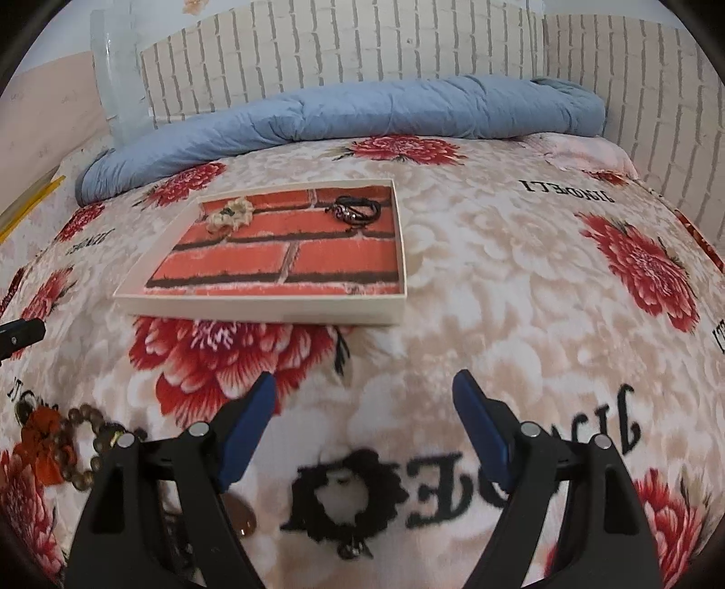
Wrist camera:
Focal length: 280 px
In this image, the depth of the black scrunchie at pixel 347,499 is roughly 0.14m.
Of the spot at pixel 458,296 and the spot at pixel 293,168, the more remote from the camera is the spot at pixel 293,168.
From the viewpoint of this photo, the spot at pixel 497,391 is 0.18m away.
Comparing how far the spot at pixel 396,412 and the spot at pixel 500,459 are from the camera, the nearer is the spot at pixel 500,459.
